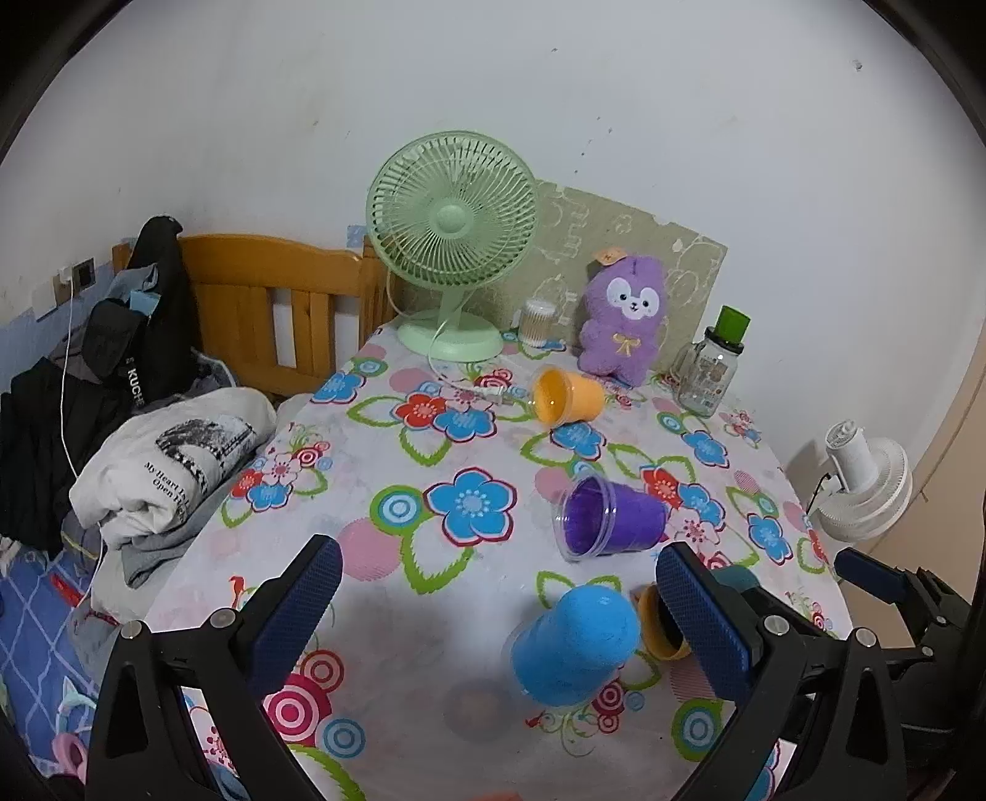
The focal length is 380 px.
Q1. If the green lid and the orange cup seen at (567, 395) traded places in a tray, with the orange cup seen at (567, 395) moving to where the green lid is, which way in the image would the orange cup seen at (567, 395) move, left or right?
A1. right

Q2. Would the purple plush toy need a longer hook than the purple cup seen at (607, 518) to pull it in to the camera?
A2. yes

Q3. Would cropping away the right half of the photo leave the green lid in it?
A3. no

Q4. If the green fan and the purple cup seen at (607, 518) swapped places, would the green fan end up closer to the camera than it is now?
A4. yes

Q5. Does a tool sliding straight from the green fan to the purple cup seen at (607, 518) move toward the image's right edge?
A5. yes

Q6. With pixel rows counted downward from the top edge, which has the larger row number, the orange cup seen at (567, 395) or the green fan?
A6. the orange cup

